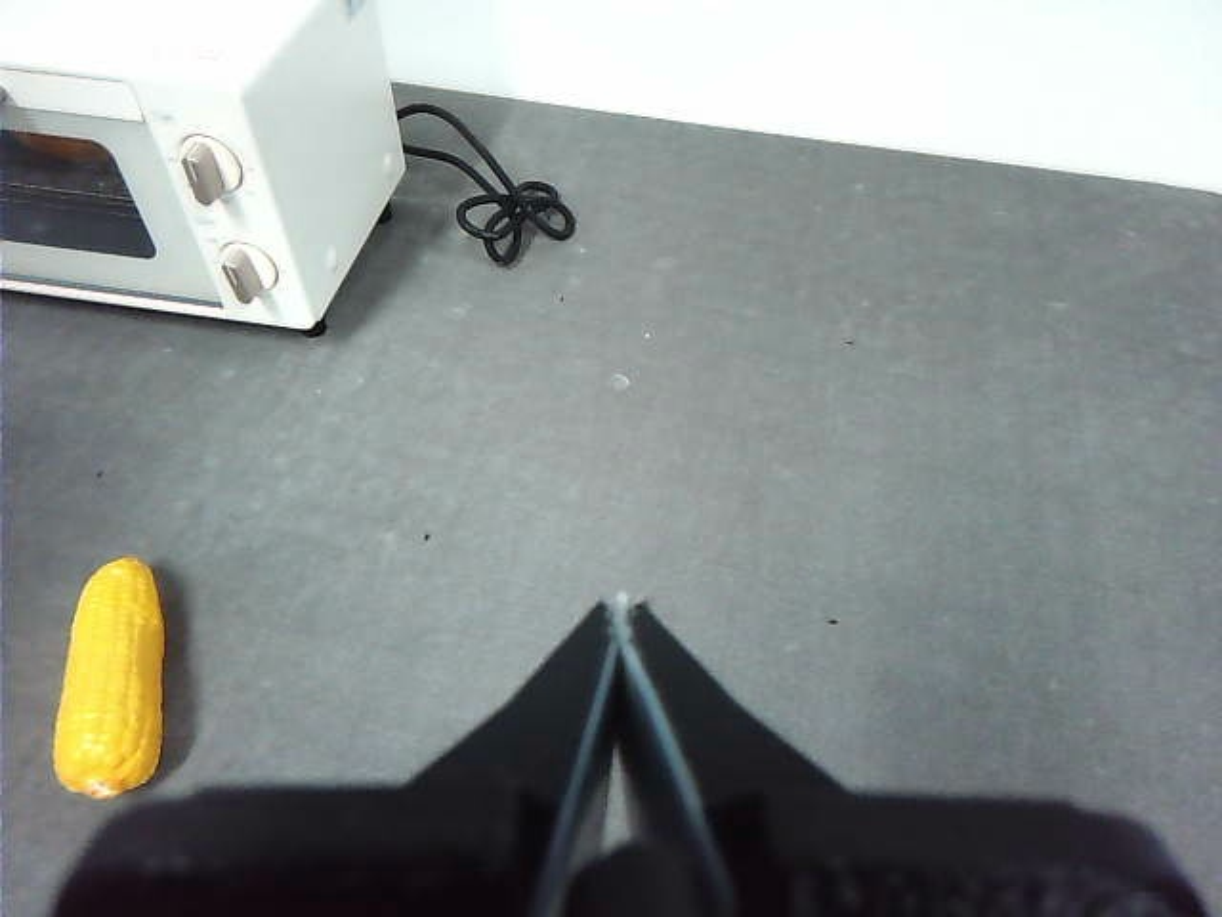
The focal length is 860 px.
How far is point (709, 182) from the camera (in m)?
0.785
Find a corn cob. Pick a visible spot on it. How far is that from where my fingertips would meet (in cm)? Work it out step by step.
Where the fingertips would meet: at (625, 621), depth ~ 13.4 cm
Corn cob: at (107, 725), depth ~ 40.5 cm
Ahead = object depth - fingertip depth = 40.5 - 13.4 = 27.1 cm
Right of the fingertips ~ -24.2 cm
Down from the fingertips ~ 10.0 cm
Straight-line distance = sqrt(ahead**2 + right**2 + down**2) = sqrt(27.1**2 + (-24.2)**2 + 10.0**2) = 37.7 cm
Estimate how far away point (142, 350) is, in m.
0.613
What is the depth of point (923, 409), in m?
0.616
